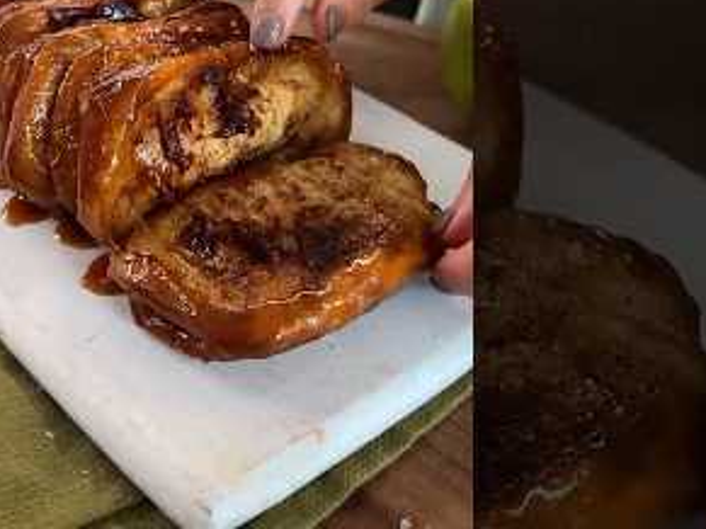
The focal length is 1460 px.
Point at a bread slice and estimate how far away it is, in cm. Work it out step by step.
Position in the image: (280, 253)
Edge pixels: (132, 299), (430, 205)
Size in pixels = √((430 - 132)² + (299 - 205)²) = 312 px
Physical size ≈ 10.6 cm
Distance = focal length · physical size / size in pixels = 1460 · 10.6 / 312 = 49.6 cm
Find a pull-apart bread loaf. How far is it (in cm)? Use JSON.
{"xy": [188, 144], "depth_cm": 47.7}
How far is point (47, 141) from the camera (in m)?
0.554
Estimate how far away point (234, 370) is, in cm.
50.5
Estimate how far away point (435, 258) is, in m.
0.472
